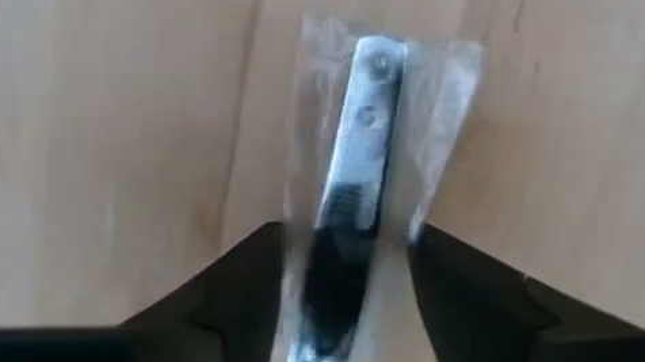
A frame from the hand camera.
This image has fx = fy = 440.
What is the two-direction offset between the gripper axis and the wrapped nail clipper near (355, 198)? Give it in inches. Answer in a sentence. You'd go 0.0in to the right and 0.6in up.
